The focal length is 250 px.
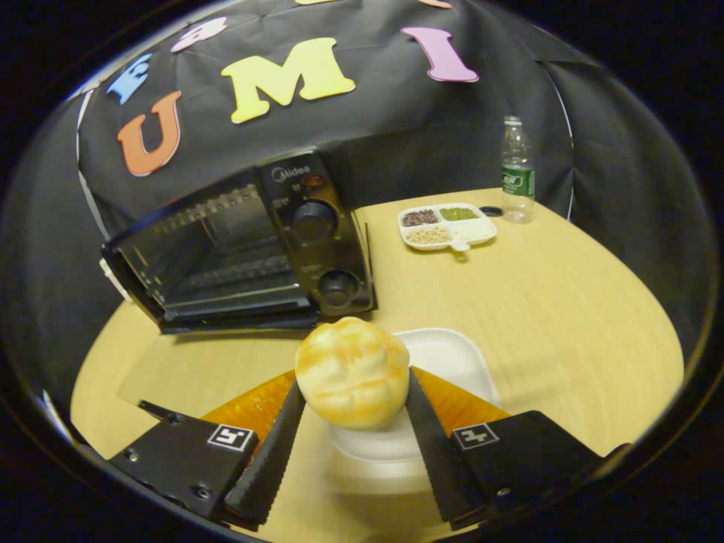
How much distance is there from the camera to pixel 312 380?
11.1cm

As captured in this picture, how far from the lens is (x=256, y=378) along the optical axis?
214 mm

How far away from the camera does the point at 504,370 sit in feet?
0.582

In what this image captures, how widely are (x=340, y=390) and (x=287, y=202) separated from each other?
0.511 ft

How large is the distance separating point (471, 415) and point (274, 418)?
0.280ft

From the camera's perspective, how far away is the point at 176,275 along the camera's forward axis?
30.9 cm

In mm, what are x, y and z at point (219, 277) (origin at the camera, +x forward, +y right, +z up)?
(331, -223, -10)

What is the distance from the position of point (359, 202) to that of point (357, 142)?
18.8 centimetres

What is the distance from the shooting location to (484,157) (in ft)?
1.830

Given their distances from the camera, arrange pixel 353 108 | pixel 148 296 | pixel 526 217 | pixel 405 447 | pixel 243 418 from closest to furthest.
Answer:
pixel 243 418 → pixel 405 447 → pixel 148 296 → pixel 526 217 → pixel 353 108

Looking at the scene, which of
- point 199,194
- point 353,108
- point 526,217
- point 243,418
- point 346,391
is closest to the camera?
point 243,418

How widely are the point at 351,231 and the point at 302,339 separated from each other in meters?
0.153

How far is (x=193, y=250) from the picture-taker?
0.361 m

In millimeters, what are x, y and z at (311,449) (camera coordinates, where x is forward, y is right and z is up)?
(147, -40, -173)

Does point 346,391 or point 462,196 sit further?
point 462,196

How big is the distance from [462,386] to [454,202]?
0.446 meters

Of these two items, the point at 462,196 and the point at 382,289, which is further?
the point at 462,196

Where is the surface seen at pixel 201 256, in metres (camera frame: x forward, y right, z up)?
(0.378, -0.299, 0.033)

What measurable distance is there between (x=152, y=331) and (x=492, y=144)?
99.0 centimetres

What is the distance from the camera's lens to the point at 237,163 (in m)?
0.534

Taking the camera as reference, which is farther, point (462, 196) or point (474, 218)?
point (462, 196)

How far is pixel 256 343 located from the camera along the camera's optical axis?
262 mm

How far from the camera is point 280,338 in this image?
26.5cm
